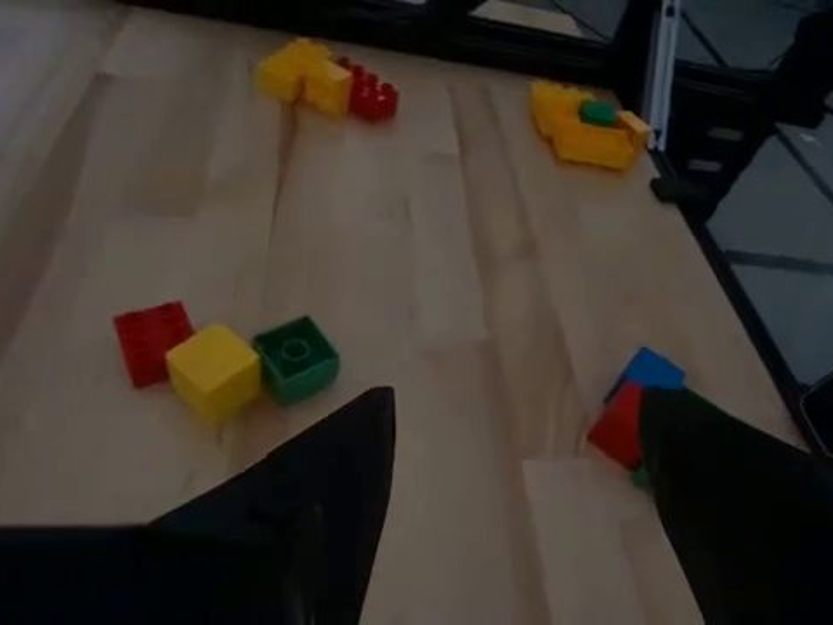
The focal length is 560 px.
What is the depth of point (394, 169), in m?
0.435
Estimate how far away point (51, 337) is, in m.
0.277
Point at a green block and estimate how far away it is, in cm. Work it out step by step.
Location: (299, 355)
Edge pixels: (280, 327), (313, 392)
Size in pixels = √((313 - 280)² + (392 - 327)²) = 73 px
Actual size ≈ 3.7 cm
Distance = focal length · actual size / size in pixels = 560 · 3.7 / 73 = 28.4 cm
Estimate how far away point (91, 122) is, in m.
0.384
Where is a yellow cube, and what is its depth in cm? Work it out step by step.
Location: (214, 363)
Edge pixels: (185, 342), (247, 403)
Size in pixels = √((247 - 185)² + (403 - 342)²) = 87 px
Actual size ≈ 4.0 cm
Distance = focal length · actual size / size in pixels = 560 · 4.0 / 87 = 25.7 cm
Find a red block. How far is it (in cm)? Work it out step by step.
Location: (151, 328)
Edge pixels: (149, 310), (168, 378)
Size in pixels = √((168 - 149)² + (378 - 310)²) = 71 px
Actual size ≈ 3.5 cm
Distance = focal length · actual size / size in pixels = 560 · 3.5 / 71 = 27.6 cm
